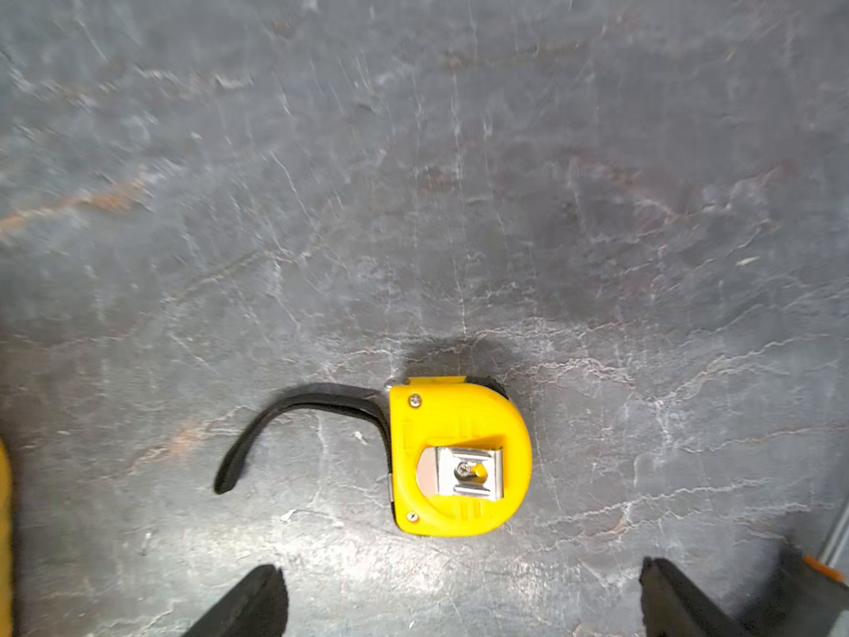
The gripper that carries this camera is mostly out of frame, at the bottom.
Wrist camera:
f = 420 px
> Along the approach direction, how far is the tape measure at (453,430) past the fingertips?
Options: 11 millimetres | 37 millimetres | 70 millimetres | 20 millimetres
70 millimetres
